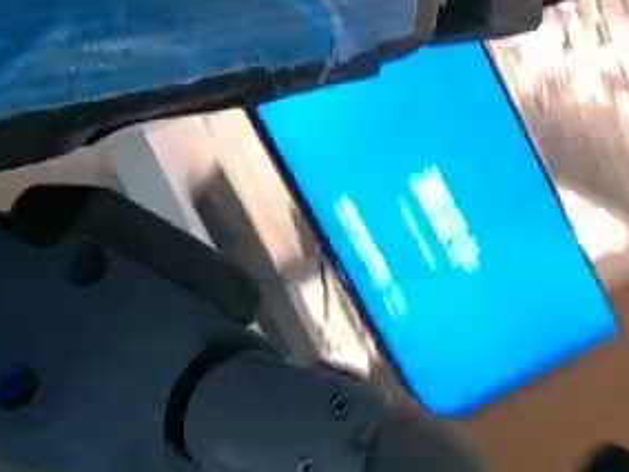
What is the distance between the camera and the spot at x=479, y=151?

~1.233 m

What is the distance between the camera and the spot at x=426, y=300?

~1.272 m

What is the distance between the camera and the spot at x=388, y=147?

~1.228 m

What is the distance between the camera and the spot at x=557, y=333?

~1.290 m

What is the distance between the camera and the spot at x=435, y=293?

~1.270 m

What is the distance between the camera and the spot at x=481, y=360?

~1.292 m

